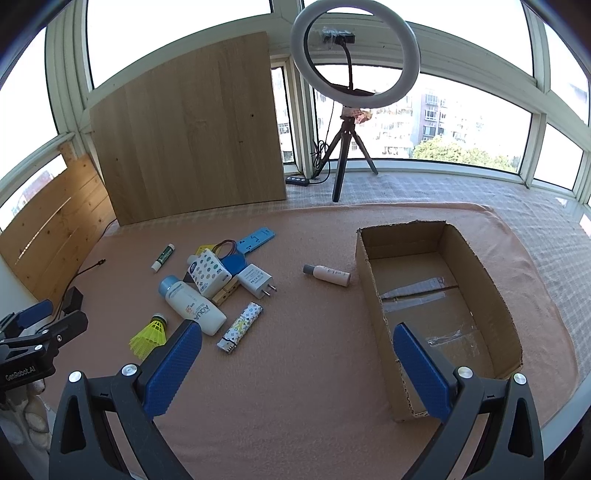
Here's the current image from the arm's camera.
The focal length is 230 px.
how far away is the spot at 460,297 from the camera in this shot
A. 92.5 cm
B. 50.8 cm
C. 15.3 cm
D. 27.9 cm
D
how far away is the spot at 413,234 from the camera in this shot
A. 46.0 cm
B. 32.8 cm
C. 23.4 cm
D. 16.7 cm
B
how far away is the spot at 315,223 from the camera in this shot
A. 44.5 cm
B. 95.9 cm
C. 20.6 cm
A
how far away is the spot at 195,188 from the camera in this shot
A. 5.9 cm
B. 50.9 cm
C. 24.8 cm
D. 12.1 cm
B
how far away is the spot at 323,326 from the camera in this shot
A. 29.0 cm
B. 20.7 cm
A
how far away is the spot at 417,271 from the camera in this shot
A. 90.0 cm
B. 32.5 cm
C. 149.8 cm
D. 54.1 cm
B
